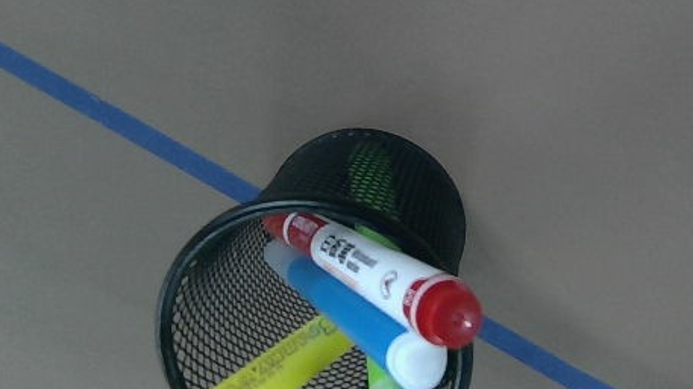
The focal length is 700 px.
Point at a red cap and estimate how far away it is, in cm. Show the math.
Pixel: (448, 317)
Endpoints: (412, 299), (481, 322)
Size in the image = sqrt((481 - 412)^2 + (322 - 299)^2) = 73 px
True size: about 1.6 cm
Depth = focal length * true size / size in the image = 700 * 1.6 / 73 = 15.3 cm
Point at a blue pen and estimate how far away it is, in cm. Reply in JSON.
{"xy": [411, 359], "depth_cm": 16.1}
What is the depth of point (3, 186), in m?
0.304
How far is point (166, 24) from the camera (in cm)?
27.6
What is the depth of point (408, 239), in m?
0.183
